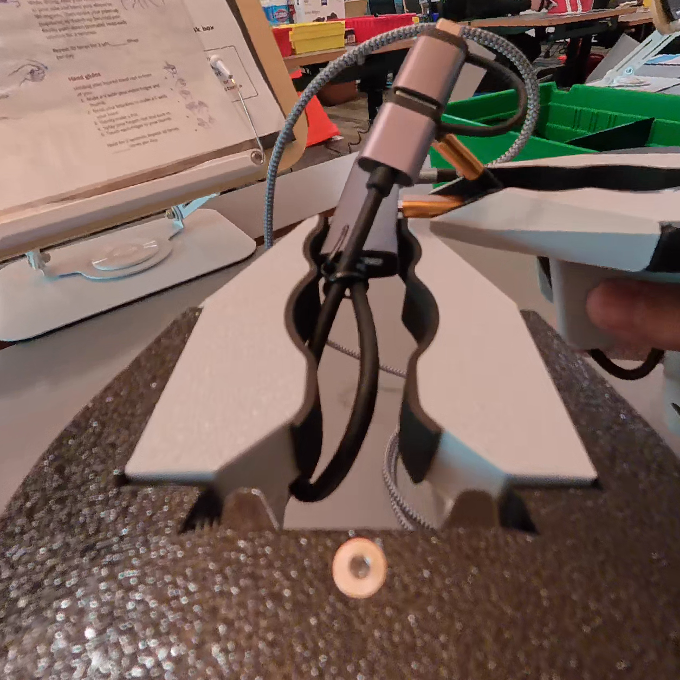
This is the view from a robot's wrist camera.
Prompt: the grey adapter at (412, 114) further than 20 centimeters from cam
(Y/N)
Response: N

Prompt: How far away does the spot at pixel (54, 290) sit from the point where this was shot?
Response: 41.4 centimeters

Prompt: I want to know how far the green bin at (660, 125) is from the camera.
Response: 41.1 centimeters

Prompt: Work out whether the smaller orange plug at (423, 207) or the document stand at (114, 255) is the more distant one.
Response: the document stand

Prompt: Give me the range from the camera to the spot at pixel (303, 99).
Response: 15.3 centimeters

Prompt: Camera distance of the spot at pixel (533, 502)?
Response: 6.4 centimeters

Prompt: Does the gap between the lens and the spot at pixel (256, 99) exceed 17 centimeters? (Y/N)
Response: Y

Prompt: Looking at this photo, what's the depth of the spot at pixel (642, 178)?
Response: 14.0 centimeters

